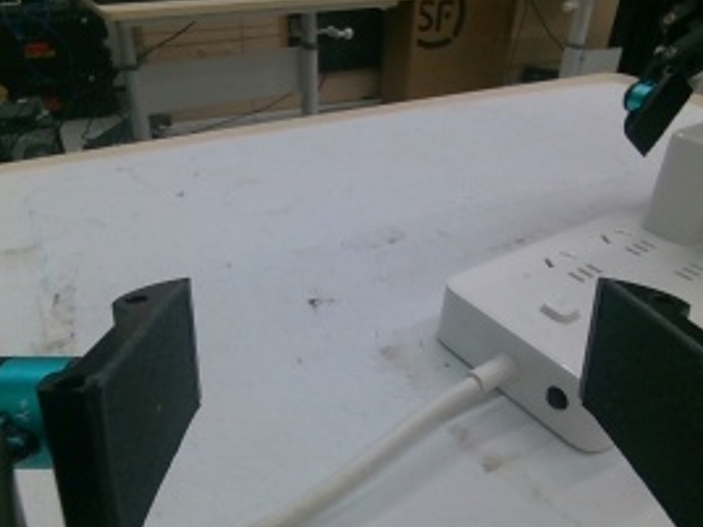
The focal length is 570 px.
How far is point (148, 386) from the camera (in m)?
0.08
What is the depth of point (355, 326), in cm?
26.9
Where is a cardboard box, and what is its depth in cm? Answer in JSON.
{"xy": [447, 30], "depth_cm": 259.9}
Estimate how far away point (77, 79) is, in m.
2.59
